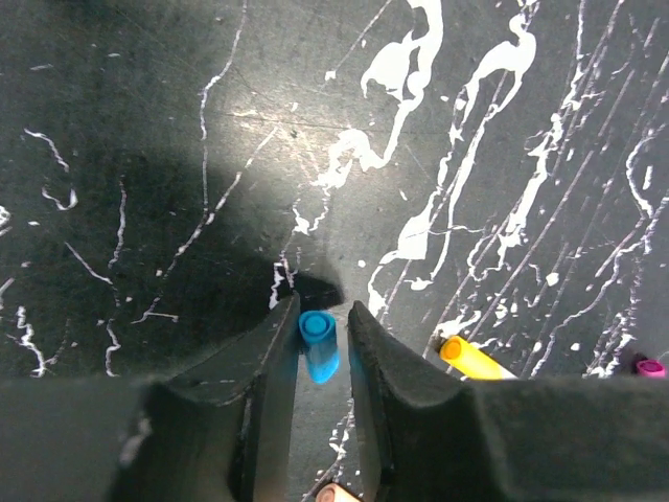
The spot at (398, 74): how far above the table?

Approx. 0.0 cm.

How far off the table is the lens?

Approx. 13.3 cm.

